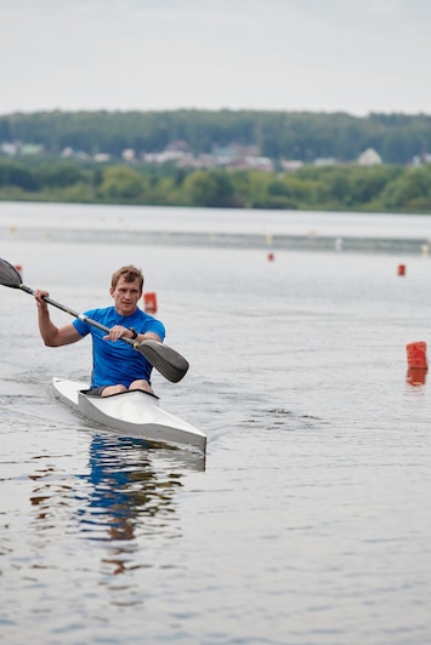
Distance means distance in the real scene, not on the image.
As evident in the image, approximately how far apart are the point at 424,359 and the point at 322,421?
6.22 metres

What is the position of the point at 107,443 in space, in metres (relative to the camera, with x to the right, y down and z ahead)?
(-1.16, 1.30, 15.61)

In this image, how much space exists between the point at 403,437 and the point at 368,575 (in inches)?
247

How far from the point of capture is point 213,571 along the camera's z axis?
10.5 metres

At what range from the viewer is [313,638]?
9.14 m

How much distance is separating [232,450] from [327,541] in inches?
164

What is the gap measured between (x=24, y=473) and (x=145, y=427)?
2094mm

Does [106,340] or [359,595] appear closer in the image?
[359,595]

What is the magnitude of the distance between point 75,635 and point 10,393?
10895 millimetres

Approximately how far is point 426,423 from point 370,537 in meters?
6.36

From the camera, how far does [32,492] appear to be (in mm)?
12904

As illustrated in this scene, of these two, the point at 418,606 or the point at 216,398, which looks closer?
the point at 418,606

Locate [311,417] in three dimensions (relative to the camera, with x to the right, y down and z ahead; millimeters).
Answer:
(1198, 1191, 18117)

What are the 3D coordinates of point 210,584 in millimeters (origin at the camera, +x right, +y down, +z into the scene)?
(-34, 1841, 10161)

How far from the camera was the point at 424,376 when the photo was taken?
75.1ft

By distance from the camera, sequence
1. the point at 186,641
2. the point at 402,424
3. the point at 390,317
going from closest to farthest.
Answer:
the point at 186,641 < the point at 402,424 < the point at 390,317

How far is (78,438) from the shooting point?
52.4 ft

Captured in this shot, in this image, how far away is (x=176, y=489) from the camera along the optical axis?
13296 millimetres

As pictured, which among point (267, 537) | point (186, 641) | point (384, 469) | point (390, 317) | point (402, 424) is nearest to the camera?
point (186, 641)

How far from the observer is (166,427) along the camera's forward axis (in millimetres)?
15330

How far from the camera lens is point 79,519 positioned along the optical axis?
11.9m

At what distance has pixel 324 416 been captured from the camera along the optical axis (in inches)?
719

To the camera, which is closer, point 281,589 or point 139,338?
point 281,589
